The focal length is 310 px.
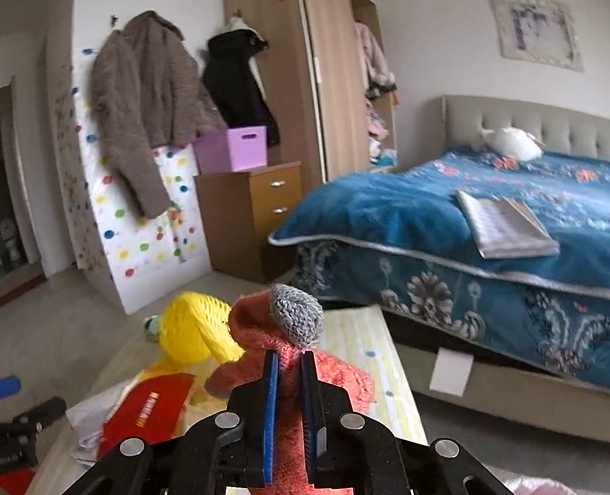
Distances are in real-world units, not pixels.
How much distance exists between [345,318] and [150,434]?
0.358 m

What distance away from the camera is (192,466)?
5.3 cm

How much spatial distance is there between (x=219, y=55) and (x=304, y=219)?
4.828 feet

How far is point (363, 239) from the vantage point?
55.5 cm

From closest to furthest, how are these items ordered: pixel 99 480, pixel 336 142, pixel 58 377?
pixel 99 480 → pixel 58 377 → pixel 336 142

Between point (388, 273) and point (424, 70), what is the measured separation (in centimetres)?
231.6

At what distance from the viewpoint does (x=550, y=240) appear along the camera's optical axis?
0.379 m

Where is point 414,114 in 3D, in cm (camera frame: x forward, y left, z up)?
(230.1, -91.7, 113.7)

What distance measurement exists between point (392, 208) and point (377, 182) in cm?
10.8

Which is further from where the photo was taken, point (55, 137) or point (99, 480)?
point (55, 137)

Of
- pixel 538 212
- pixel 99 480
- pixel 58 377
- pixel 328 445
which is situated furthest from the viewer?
pixel 58 377

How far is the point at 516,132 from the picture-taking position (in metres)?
1.522

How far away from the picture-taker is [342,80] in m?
1.684

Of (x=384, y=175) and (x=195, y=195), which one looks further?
(x=195, y=195)

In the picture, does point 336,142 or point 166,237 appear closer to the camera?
point 166,237

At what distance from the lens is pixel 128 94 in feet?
3.673

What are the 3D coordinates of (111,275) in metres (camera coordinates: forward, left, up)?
(1.339, 0.986, -0.115)

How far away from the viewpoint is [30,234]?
8.138 ft

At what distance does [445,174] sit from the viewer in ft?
3.421

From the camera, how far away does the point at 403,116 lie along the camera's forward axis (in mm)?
2359

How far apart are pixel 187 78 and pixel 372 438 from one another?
66.51 inches

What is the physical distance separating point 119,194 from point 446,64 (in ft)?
8.186

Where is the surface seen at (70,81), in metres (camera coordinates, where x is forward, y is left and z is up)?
(0.988, 1.092, 0.856)
